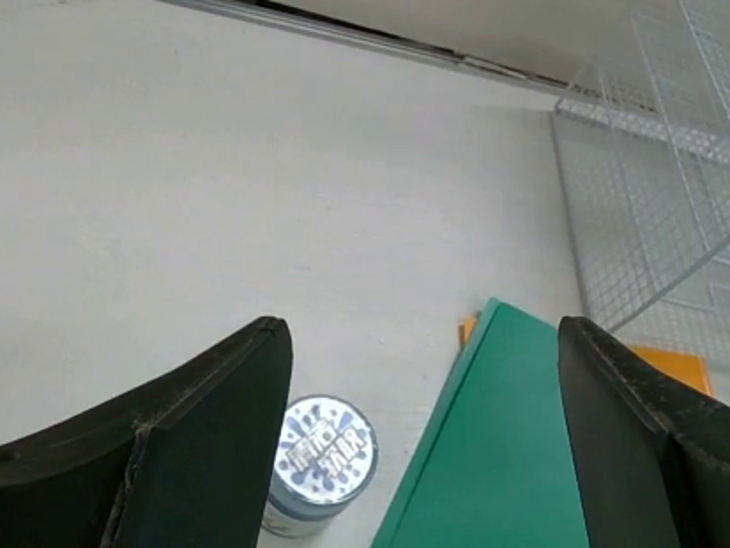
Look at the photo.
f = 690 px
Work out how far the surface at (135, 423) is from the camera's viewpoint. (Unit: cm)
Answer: 9.2 centimetres
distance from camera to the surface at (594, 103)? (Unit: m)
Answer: 0.765 metres
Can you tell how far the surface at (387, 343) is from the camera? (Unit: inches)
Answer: 20.6 inches
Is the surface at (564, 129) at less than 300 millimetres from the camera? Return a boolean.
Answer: False
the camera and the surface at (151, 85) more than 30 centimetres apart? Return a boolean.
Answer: True
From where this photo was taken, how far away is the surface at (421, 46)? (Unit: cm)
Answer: 74.4 centimetres
